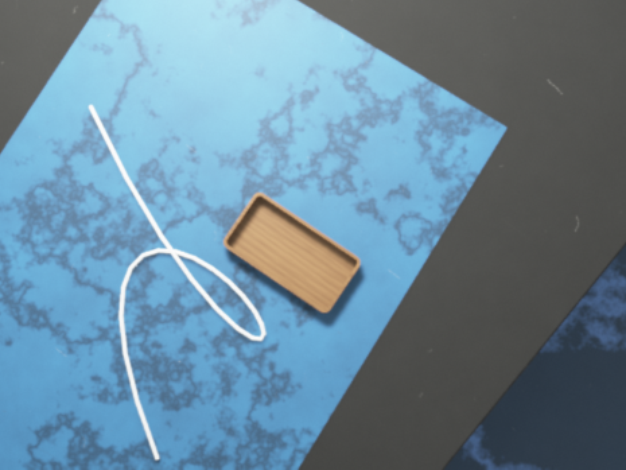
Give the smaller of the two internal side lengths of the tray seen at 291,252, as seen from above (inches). 2.1 inches
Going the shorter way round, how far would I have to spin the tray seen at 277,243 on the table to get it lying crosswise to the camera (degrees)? 34 deg
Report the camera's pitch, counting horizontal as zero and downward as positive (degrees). 85 deg
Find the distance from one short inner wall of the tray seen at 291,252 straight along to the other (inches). 4.3 inches
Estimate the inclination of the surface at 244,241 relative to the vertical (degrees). 90 deg
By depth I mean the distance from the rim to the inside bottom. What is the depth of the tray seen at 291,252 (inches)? 0.5 inches
